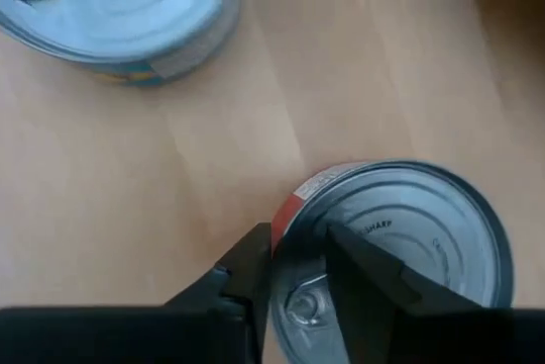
The red-sided tin @ (423, 233) lies roughly 1.5 in from the fingertips.
